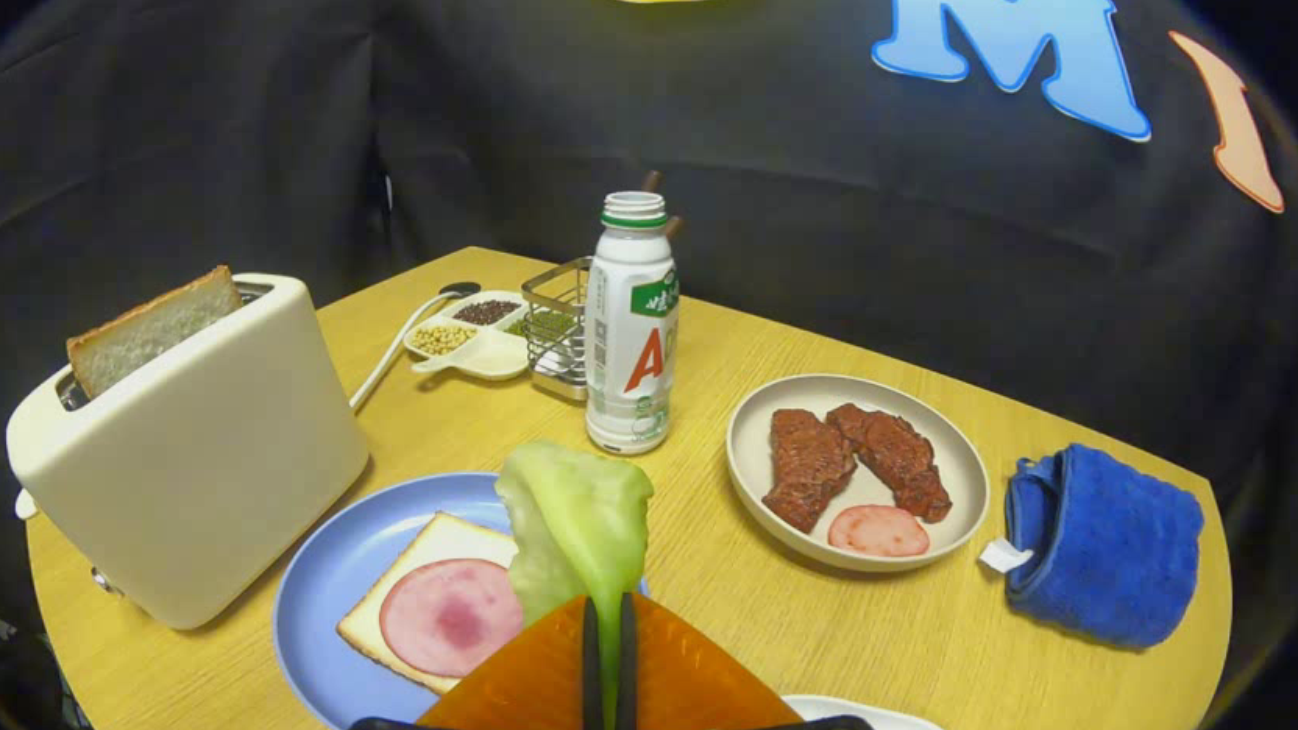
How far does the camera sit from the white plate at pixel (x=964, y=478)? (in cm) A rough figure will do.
About 30 centimetres.

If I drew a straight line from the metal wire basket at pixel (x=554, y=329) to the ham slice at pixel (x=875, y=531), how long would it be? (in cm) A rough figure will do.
About 33 centimetres.

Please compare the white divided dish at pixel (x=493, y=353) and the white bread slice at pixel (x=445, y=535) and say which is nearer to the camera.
The white bread slice.

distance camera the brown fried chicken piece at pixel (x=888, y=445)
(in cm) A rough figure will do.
About 34 centimetres.

